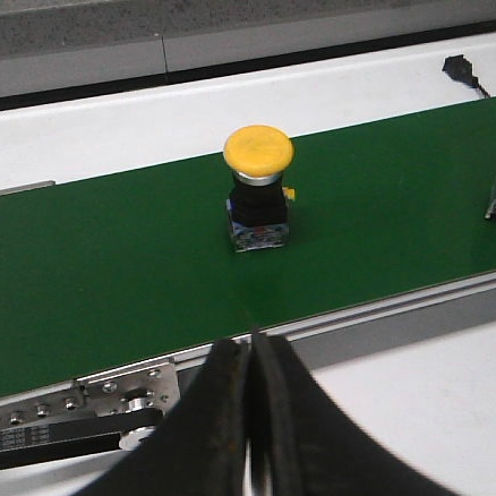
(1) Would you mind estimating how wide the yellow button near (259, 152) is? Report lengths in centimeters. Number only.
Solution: 3.8
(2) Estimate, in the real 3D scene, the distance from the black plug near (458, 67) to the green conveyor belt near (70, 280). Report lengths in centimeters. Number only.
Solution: 44.3
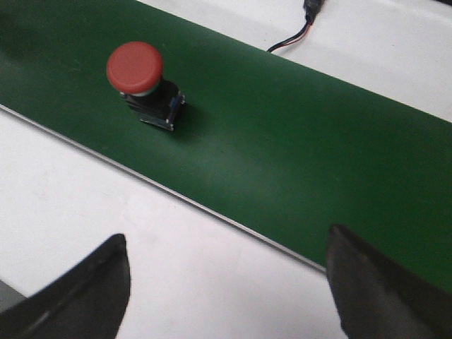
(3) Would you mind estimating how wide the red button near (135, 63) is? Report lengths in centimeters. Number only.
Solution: 3.4
